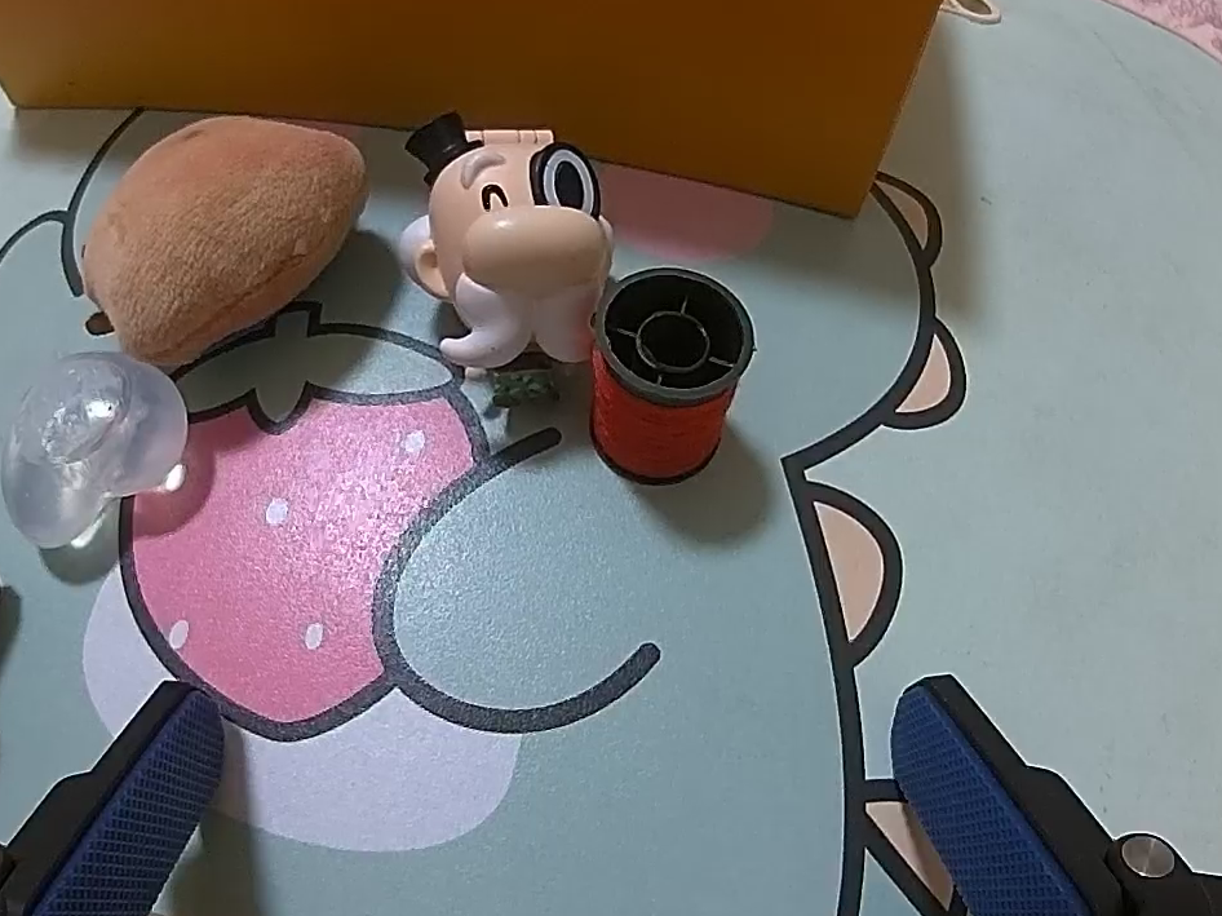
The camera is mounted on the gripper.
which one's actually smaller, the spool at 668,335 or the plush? spool
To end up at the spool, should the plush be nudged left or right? right
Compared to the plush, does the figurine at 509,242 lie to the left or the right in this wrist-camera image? right
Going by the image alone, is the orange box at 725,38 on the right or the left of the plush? right
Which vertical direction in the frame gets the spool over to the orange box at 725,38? up
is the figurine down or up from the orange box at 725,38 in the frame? down
